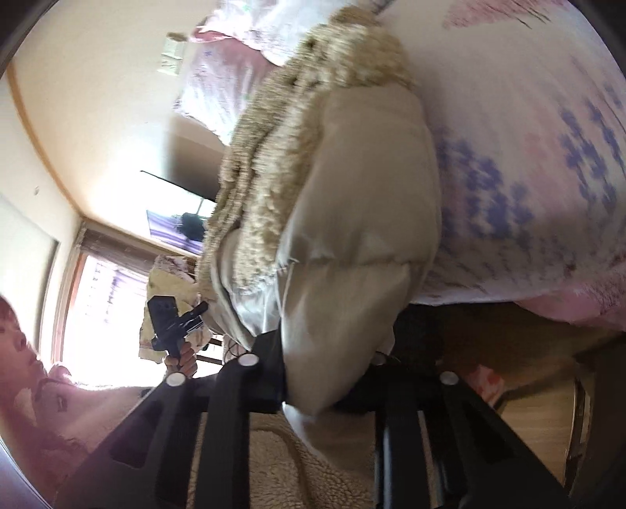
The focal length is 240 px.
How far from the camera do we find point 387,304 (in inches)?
3.12

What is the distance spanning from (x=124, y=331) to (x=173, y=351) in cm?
337.5

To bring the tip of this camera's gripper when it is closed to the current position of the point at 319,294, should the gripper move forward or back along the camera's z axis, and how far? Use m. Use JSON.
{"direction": "back", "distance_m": 0.041}

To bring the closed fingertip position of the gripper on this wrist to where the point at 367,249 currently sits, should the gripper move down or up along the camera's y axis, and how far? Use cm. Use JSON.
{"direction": "up", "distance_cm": 3.9}

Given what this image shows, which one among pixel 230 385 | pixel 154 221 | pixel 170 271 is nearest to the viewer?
pixel 230 385

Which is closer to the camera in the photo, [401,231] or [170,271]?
[401,231]

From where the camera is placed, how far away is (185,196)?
1.144 meters

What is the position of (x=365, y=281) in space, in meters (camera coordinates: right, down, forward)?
(0.019, 0.009, 0.084)

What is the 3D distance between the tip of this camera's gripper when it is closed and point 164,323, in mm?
439

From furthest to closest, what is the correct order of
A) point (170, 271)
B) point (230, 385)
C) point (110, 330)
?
point (110, 330) > point (170, 271) > point (230, 385)

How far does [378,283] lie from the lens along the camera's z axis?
8.2 cm

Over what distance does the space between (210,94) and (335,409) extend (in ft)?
2.734

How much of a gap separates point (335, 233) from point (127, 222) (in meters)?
3.008

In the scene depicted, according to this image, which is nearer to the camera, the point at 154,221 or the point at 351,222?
the point at 351,222

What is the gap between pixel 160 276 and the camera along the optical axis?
2.897 ft

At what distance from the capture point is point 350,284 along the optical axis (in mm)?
86

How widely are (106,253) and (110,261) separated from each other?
13.7 cm

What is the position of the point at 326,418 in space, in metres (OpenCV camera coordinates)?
(0.006, 0.064, 0.080)

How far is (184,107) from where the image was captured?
69.1 centimetres

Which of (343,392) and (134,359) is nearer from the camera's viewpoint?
(343,392)

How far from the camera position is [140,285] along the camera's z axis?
9.279 feet

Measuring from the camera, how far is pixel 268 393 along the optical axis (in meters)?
0.072

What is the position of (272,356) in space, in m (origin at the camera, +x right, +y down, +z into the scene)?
(-0.016, 0.039, 0.089)

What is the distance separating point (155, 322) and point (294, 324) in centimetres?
46.3

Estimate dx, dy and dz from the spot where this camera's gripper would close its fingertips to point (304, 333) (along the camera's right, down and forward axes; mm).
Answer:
(-4, -9, -44)

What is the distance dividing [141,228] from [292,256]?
9.679ft

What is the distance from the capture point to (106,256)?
7.774 feet
